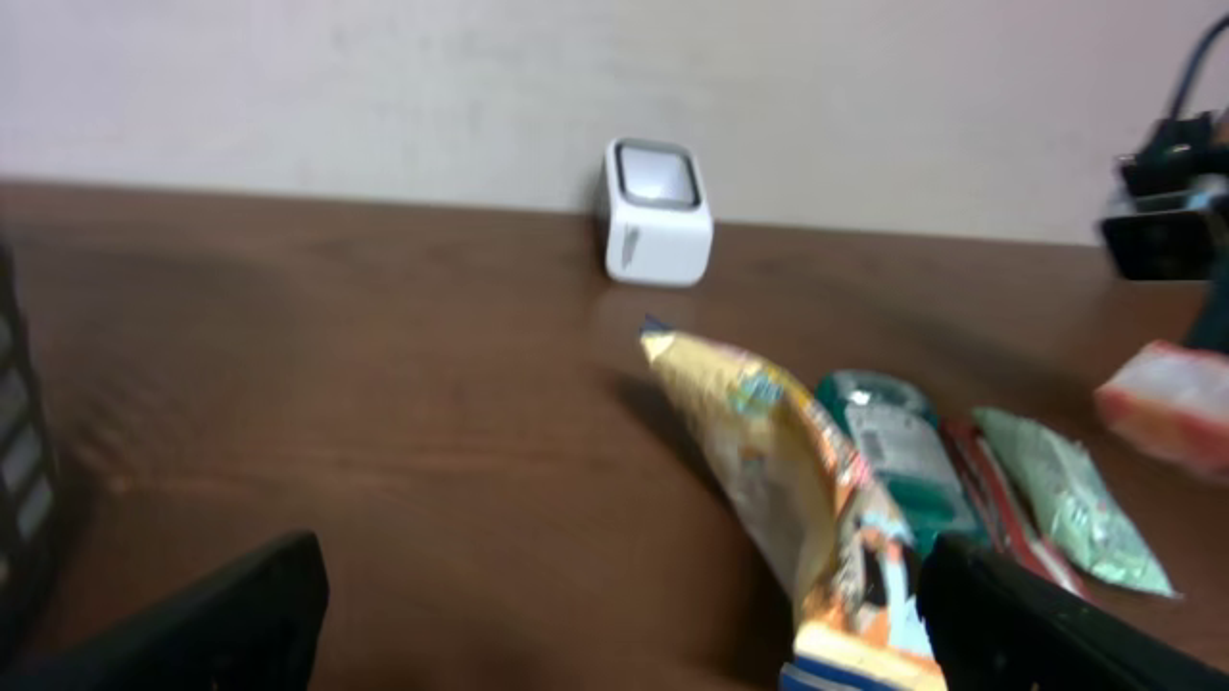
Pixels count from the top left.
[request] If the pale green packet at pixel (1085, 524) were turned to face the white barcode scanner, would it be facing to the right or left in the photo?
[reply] left
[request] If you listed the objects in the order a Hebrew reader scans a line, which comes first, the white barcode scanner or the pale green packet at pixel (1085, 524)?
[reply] the pale green packet
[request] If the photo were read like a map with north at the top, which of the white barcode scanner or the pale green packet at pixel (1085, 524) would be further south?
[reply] the pale green packet
